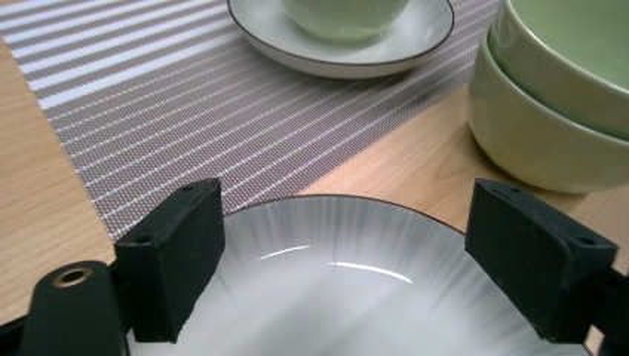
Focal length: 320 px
Question: At what distance from the camera does the point at (557, 160) appear?
(A) 15.9cm (B) 28.2cm
Answer: A

Question: Estimate the distance from the camera to the point at (540, 37).
(A) 8.8cm (B) 13.5cm (C) 20.5cm
Answer: C

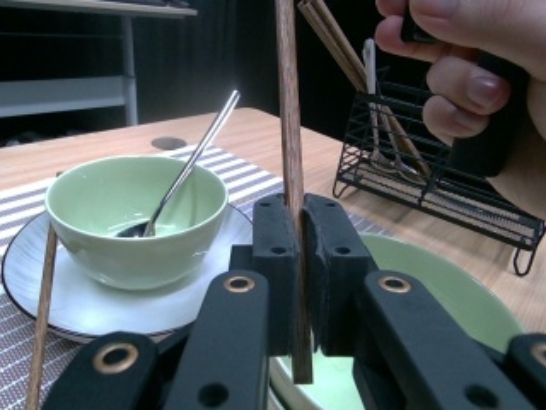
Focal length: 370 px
Question: At what distance from the camera does the point at (251, 93) appear?
(A) 156.3cm (B) 32.8cm (C) 71.6cm (D) 341.4cm
Answer: A

Question: Estimate the distance from the camera to the point at (152, 106).
(A) 227.1cm (B) 464.3cm
Answer: A

